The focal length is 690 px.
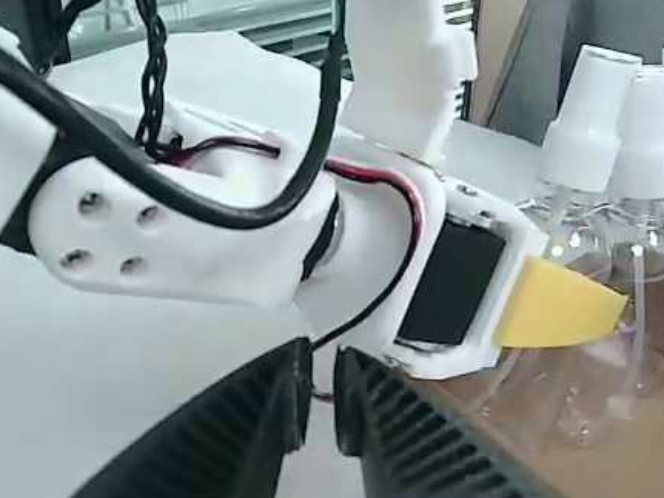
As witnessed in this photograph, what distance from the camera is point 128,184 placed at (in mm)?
113

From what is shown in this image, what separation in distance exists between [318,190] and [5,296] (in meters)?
0.291

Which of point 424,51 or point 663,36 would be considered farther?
point 663,36

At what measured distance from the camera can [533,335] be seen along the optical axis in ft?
0.583

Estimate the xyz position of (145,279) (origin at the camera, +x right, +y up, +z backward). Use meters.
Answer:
(-0.034, -0.006, -0.129)

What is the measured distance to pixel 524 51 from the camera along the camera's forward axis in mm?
598

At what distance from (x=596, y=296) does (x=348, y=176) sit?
0.273 ft

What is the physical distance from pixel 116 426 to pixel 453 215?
19.9 cm

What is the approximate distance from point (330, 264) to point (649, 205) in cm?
14.8

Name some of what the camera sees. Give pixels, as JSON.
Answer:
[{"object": "held bottle", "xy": [575, 262]}]

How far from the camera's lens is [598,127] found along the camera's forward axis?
210 mm

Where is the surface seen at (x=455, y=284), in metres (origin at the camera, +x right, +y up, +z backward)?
(0.029, -0.008, -0.164)

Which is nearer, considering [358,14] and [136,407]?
[358,14]

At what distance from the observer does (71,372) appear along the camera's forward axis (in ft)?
1.079

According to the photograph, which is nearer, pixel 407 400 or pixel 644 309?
pixel 407 400

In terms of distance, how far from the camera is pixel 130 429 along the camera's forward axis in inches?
11.73

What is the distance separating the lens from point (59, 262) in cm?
12.0

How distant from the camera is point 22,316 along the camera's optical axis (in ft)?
1.188
